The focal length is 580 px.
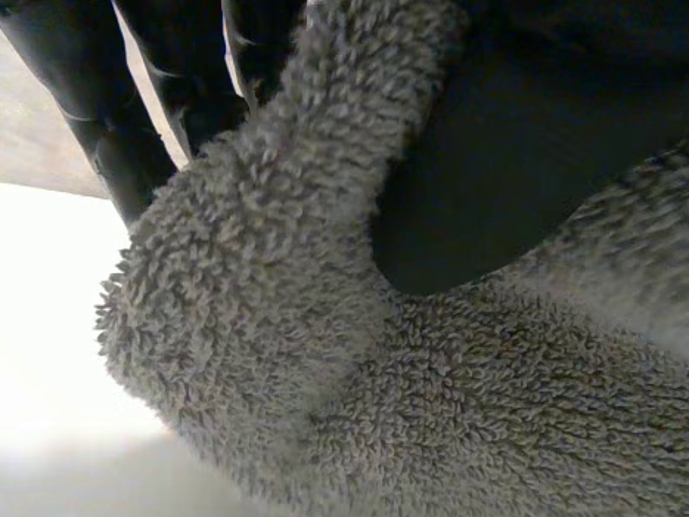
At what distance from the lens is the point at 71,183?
1.848 feet

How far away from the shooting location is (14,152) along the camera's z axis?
0.535 meters

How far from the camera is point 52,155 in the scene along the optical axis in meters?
0.549

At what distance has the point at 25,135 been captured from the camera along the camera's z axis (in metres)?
0.535

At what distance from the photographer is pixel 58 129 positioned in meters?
0.546

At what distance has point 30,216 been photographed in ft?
1.468

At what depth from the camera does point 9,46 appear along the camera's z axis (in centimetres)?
51.3

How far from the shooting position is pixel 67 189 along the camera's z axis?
563 millimetres
